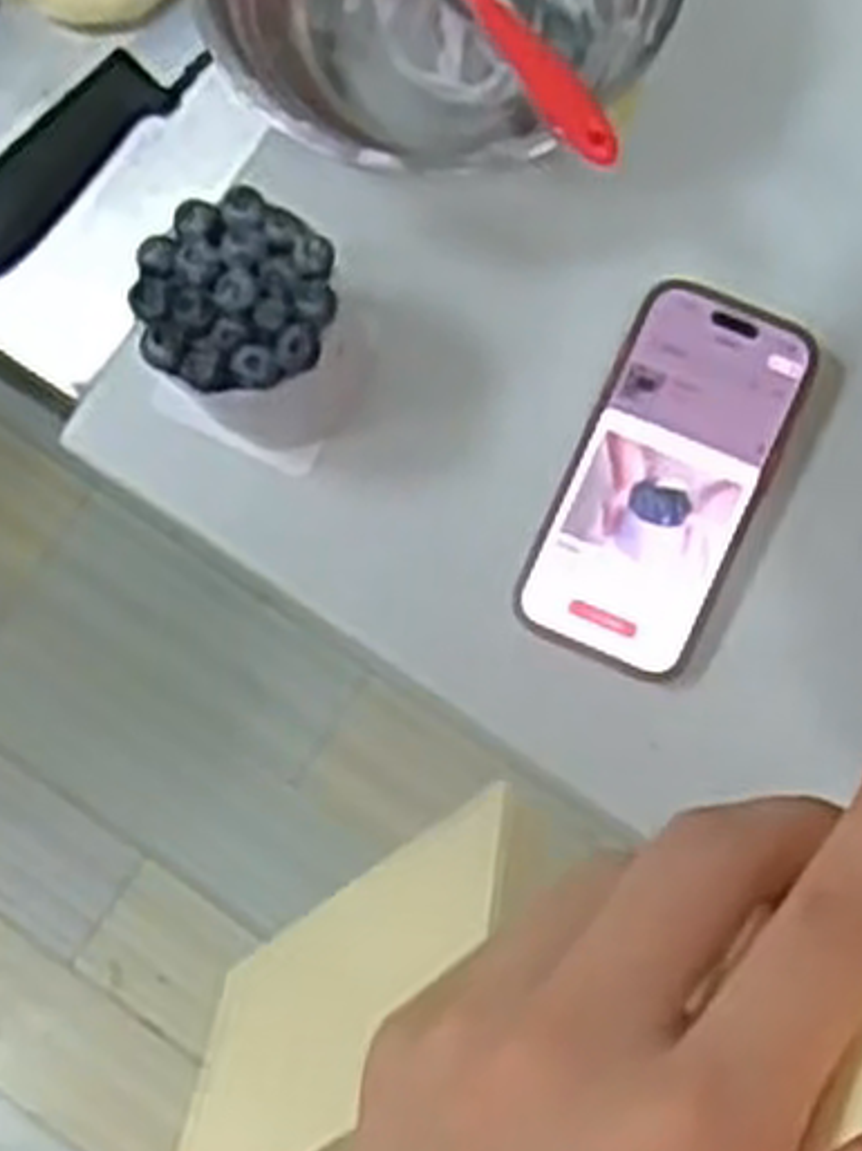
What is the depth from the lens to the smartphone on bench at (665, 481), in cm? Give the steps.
Opposite edges: (749, 305), (593, 656)
Actual size parallel to the image plane: about 15.2 cm
Apparent size = sqrt((749 - 593)^2 + (656 - 305)^2) = 384 px
Focal length: about 1770 px
Depth = focal length * actual size / apparent size = 1770 * 15.2 / 384 = 70.1 cm
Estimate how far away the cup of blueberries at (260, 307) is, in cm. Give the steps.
Opposite edges: (252, 187), (253, 450)
Actual size parallel to the image plane: about 10.2 cm
Apparent size = sqrt((253 - 252)^2 + (450 - 187)^2) = 263 px
Depth = focal length * actual size / apparent size = 1770 * 10.2 / 263 = 68.6 cm
